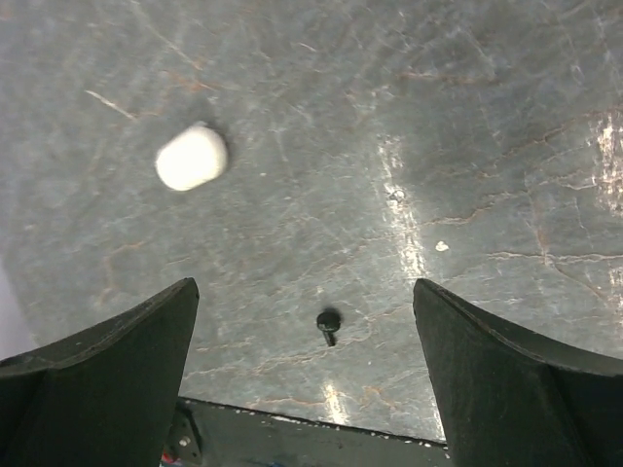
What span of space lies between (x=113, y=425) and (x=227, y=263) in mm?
247

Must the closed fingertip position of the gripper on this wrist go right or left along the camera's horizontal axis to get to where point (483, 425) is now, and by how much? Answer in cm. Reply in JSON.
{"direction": "right", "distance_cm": 4.3}

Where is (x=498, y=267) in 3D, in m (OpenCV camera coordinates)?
(0.111, 0.019, 0.222)

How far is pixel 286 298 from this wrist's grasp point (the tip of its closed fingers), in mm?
163

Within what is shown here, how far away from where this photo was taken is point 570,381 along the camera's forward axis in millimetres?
60

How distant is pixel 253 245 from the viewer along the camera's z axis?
12.17 inches

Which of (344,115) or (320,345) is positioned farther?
(320,345)

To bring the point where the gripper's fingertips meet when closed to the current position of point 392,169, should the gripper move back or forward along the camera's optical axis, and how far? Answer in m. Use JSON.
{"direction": "forward", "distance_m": 0.087}

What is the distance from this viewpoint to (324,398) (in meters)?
0.321

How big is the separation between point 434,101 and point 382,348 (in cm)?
17.2

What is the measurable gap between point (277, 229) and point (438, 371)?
0.625ft

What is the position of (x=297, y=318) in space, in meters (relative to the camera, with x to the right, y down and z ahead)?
(-0.010, 0.068, 0.309)

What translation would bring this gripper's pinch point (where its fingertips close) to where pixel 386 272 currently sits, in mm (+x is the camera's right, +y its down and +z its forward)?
(54, 6, 109)

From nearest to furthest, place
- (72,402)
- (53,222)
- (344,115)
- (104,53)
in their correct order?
(72,402) → (344,115) → (104,53) → (53,222)

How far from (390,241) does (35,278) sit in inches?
20.25

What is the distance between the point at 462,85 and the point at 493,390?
0.560ft

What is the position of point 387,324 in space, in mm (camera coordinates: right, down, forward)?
(55, 64, 269)

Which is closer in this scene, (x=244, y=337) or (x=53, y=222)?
(x=244, y=337)

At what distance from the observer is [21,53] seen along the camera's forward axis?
386 mm

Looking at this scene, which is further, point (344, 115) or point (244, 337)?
point (244, 337)

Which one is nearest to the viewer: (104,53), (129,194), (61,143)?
(104,53)

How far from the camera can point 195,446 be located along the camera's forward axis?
0.428 metres

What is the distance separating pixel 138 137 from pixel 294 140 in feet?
0.533

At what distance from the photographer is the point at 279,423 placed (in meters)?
0.357

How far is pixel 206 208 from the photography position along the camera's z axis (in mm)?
323

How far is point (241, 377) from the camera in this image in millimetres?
366

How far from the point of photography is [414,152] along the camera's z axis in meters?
0.226
